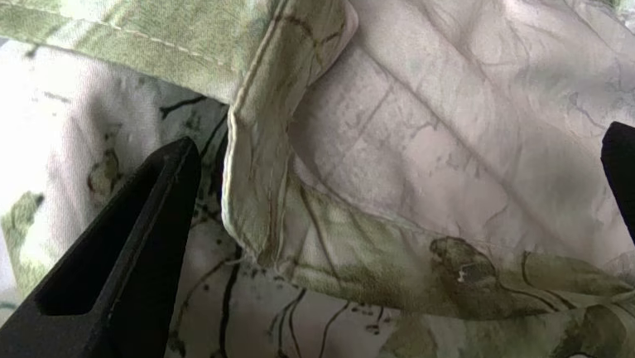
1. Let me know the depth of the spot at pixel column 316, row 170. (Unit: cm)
16.6 centimetres
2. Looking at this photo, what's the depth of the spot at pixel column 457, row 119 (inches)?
7.6 inches
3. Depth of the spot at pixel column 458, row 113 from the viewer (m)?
0.194 metres
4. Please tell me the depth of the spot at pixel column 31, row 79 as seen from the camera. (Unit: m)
0.126 metres
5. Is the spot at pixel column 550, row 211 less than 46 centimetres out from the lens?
yes
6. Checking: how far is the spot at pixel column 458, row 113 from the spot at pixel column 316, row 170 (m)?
0.063 metres
